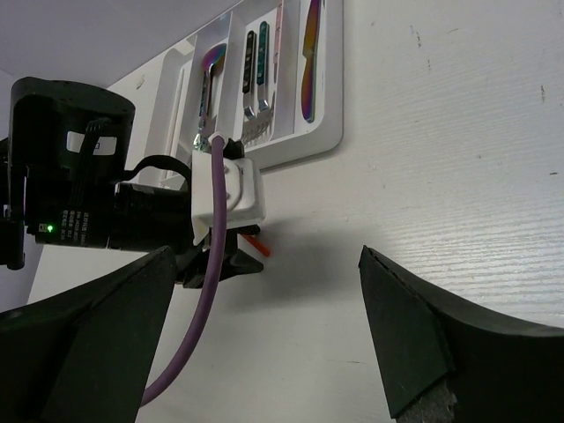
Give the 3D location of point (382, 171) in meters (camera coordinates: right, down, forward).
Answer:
(0.094, -0.043, 0.327)

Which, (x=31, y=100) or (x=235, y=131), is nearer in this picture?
(x=31, y=100)

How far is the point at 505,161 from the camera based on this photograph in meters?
0.265

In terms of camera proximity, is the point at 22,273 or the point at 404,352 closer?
the point at 404,352

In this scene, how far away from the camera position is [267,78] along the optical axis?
45.8 centimetres

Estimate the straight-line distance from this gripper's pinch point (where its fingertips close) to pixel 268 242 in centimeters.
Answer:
23.4

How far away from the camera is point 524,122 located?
0.266 m

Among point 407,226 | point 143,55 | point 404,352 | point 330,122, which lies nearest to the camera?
point 404,352

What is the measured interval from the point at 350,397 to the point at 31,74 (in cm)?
94.4

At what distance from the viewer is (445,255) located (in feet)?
0.890

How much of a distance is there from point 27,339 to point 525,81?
348mm

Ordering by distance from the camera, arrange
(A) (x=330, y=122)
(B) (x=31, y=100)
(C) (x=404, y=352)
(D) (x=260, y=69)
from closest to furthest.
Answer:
(C) (x=404, y=352) → (B) (x=31, y=100) → (A) (x=330, y=122) → (D) (x=260, y=69)

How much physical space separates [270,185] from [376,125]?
0.137 metres

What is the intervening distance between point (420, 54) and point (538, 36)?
0.095m

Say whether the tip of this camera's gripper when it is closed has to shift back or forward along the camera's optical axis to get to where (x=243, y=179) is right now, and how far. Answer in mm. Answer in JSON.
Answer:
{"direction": "forward", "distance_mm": 70}

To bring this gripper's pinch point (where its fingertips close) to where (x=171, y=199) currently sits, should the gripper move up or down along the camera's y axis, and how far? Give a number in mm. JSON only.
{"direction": "up", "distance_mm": 30}

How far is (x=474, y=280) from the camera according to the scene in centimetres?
25.4

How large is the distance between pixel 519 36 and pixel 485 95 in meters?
0.056

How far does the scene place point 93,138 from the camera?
21.6 centimetres

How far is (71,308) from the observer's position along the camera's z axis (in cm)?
8.0

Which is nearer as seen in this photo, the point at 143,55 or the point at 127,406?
the point at 127,406

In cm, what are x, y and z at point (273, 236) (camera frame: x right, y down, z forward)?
(-1.0, 2.2, 38.2)

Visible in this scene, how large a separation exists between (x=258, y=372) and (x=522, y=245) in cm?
25.5

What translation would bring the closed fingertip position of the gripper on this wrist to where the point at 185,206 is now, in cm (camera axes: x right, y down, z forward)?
(-7.0, -2.5, 12.4)

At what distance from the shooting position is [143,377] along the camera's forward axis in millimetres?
115

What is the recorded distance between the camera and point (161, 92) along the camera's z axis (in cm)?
58.2

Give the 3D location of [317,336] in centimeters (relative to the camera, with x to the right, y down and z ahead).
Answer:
(3.2, 10.9, 31.5)
